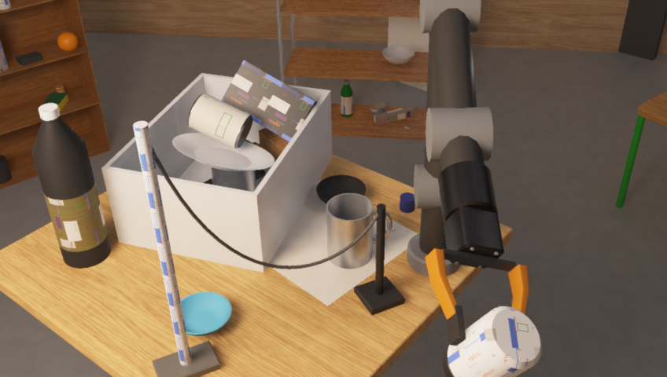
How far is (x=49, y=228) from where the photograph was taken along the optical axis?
57.22 inches

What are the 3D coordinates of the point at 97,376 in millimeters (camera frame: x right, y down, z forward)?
(-750, 600, 2349)

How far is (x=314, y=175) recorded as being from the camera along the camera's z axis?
153.7cm

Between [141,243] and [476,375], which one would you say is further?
[141,243]

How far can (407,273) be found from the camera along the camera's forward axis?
4.353ft

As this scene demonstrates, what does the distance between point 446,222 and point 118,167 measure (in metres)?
0.679

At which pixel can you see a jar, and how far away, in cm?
[495, 346], 79.4 cm

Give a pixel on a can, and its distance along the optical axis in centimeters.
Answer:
(219, 120), 141.8 centimeters

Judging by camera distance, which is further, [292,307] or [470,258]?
[292,307]

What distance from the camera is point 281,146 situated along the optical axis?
1.531 metres

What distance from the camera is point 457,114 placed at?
3.289 feet

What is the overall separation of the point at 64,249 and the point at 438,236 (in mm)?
672

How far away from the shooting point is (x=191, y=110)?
142.2 centimetres

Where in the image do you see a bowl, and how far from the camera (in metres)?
(339,187), 1.540 metres

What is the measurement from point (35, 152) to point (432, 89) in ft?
2.182

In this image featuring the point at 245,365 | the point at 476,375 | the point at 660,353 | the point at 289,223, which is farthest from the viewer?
the point at 660,353

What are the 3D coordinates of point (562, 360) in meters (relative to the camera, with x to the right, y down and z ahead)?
(0.737, 0.555, 2.370)

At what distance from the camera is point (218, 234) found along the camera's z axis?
131.8 centimetres

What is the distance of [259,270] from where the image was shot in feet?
4.385

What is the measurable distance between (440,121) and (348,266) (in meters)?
0.427

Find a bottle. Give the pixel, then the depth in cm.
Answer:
(70, 191), 125.9 cm
